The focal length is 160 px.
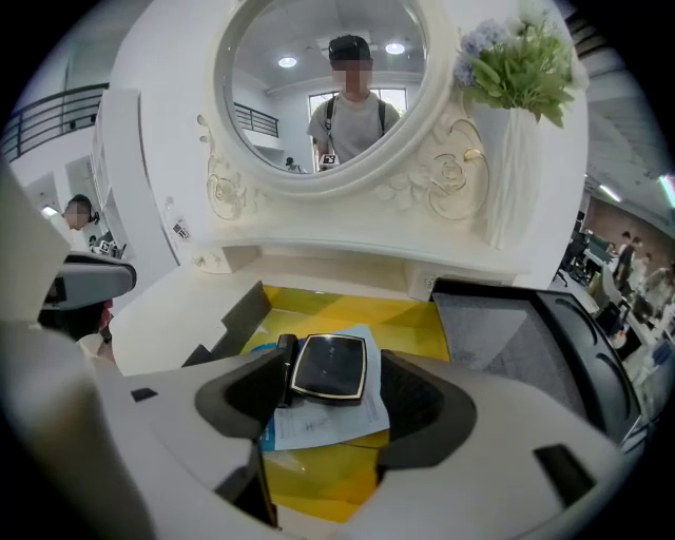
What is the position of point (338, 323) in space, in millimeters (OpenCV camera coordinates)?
(6, 64, 200)

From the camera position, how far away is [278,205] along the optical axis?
33.4cm

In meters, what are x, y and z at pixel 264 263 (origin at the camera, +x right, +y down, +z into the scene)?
(-0.173, -0.027, 0.379)

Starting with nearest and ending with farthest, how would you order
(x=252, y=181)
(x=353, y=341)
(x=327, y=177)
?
(x=353, y=341) < (x=327, y=177) < (x=252, y=181)

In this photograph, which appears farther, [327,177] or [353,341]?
[327,177]

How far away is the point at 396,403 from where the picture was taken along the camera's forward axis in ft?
0.207

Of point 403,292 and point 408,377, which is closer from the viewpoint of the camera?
point 408,377

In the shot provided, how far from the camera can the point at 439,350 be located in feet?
0.497

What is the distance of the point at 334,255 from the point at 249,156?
0.985 ft

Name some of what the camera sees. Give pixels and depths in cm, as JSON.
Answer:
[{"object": "slim black stick", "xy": [290, 355], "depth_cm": 14.8}, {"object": "open yellow box", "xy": [348, 310], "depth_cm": 19.4}, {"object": "black lid", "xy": [329, 367], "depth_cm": 12.9}, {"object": "white leaflet", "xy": [317, 421], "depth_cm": 10.5}]

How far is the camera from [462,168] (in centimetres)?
19.4

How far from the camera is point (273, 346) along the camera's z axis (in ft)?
0.565

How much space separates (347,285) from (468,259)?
0.632 feet

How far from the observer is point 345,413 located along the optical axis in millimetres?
109

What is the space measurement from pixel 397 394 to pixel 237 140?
49.0 centimetres

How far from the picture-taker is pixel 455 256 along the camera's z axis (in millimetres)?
173

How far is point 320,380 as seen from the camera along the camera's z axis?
12.0 cm

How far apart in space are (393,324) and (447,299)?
0.070 metres
